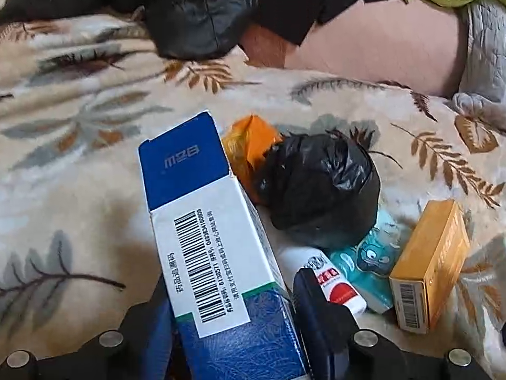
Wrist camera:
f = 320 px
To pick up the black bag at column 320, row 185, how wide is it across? 67 mm or so.
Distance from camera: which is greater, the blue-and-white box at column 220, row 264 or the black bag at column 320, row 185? The black bag is further away.
